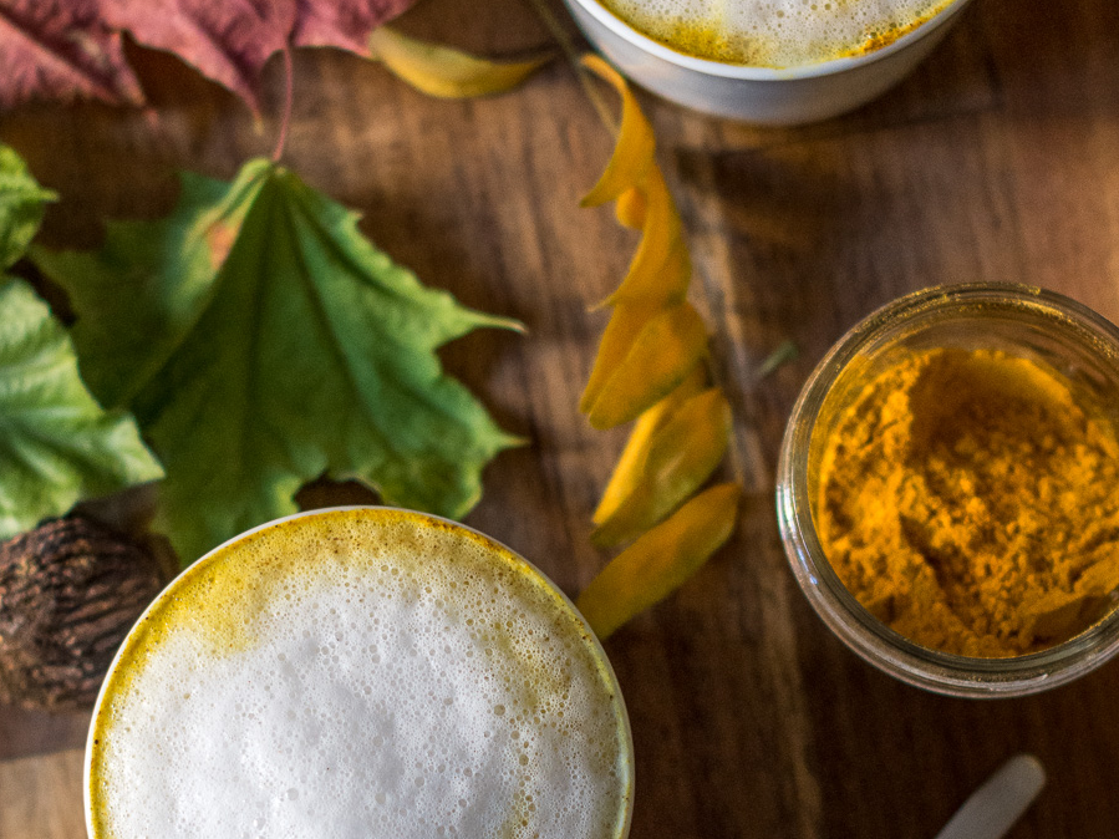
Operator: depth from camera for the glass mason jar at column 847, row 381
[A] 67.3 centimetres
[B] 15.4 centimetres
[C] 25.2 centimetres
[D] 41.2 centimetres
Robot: [D] 41.2 centimetres
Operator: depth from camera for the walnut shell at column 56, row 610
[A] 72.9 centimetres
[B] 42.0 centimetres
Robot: [B] 42.0 centimetres
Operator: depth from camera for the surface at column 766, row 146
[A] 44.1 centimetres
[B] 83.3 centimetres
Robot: [A] 44.1 centimetres
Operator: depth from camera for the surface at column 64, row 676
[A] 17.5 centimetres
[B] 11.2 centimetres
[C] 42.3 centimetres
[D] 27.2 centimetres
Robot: [C] 42.3 centimetres
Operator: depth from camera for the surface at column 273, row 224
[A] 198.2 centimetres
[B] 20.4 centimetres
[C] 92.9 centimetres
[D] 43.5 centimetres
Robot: [D] 43.5 centimetres
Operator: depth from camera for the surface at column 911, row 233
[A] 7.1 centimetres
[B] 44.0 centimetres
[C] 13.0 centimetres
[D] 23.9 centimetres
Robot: [B] 44.0 centimetres
